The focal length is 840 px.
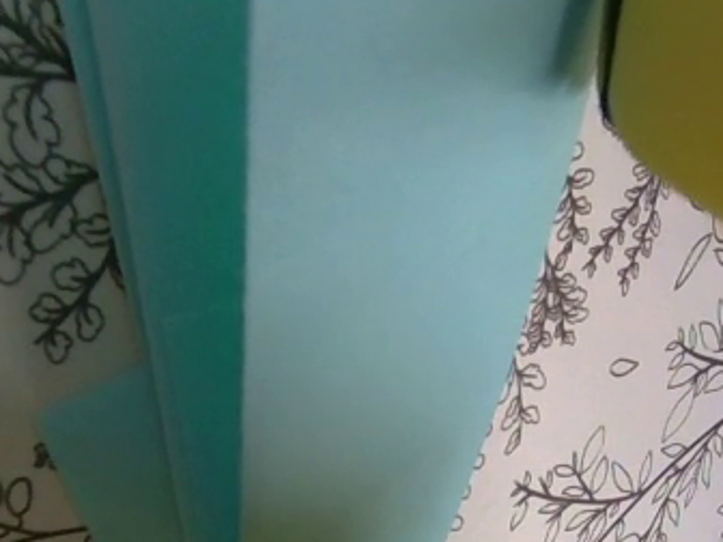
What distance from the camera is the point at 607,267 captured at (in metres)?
0.103

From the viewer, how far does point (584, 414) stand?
0.106m

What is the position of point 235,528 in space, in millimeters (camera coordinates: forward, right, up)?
(72, -11, -23)

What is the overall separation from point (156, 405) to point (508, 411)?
0.044m

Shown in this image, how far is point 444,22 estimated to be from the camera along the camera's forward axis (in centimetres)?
6.0

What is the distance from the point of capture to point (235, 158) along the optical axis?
0.194 feet

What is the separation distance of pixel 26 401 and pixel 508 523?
0.062 m

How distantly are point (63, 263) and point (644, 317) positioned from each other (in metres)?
0.076

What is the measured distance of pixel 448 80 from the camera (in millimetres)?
62

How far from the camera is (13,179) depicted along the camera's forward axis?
0.197 ft

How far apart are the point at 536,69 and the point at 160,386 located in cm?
3.9

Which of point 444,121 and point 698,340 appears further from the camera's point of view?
point 698,340

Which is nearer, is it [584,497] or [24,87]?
[24,87]

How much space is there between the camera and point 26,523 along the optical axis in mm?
64

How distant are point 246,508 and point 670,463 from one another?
0.075 metres

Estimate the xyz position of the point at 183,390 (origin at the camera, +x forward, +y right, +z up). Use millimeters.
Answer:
(67, -14, -10)

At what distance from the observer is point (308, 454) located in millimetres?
72

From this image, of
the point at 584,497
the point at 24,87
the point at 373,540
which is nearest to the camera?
the point at 24,87

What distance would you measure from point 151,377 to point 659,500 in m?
0.085

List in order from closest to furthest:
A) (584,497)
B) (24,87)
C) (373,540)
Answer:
(24,87) → (373,540) → (584,497)

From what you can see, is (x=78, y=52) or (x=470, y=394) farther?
(x=470, y=394)

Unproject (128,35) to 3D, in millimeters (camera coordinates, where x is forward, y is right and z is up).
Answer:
(58, -16, 15)

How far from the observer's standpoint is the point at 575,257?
99 millimetres
